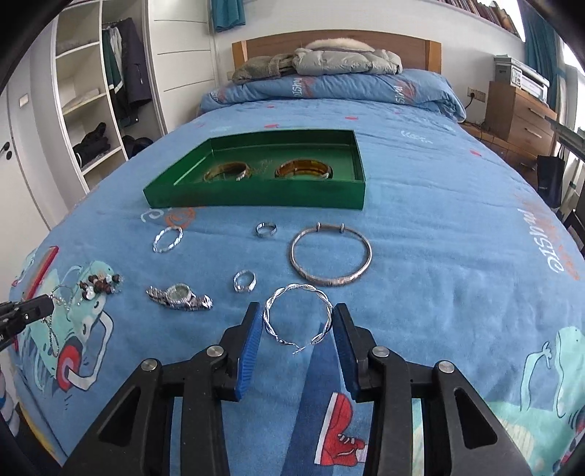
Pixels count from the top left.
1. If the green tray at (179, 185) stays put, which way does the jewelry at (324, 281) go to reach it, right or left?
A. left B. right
A. left
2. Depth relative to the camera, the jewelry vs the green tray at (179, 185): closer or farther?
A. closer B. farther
A. closer
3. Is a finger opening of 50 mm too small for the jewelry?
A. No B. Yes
B. Yes
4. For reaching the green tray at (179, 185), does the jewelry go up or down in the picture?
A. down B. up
B. up
